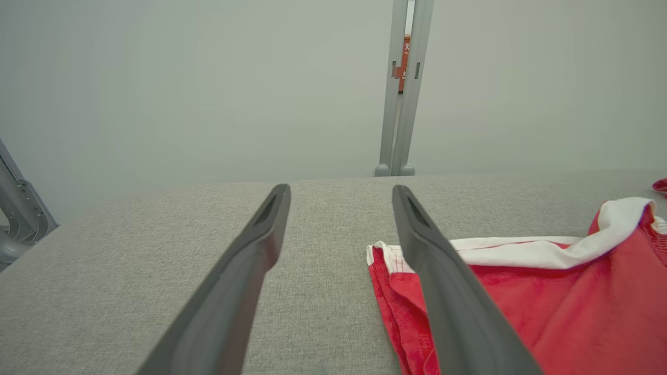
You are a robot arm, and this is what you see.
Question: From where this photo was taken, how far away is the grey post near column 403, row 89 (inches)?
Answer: I'd say 23.7in.

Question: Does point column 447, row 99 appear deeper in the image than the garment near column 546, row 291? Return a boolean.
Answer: True

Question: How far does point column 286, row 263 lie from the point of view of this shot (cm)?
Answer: Maybe 23.3cm.

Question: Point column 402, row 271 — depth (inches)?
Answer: Around 7.8in.

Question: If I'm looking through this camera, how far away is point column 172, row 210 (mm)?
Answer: It's about 312mm away.

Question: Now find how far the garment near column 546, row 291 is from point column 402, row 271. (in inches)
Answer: I get 4.4in.

